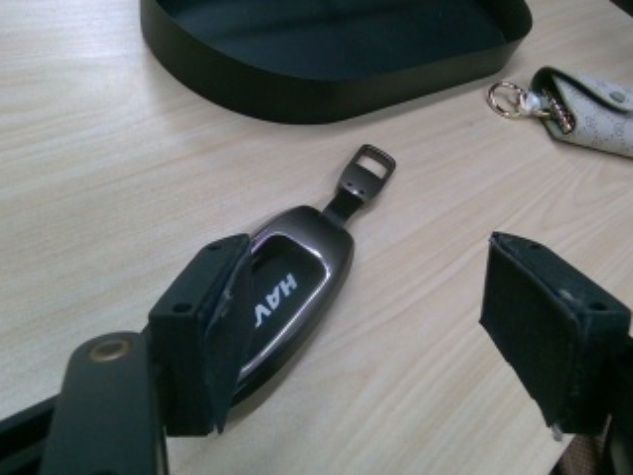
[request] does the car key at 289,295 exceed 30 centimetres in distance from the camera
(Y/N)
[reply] N
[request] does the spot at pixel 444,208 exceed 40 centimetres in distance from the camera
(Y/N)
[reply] N
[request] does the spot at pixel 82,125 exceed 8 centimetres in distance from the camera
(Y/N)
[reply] Y
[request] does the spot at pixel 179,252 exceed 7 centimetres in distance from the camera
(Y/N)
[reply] Y
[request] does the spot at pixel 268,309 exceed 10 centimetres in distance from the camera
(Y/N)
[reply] Y
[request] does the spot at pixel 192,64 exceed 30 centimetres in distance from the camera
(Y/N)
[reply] N
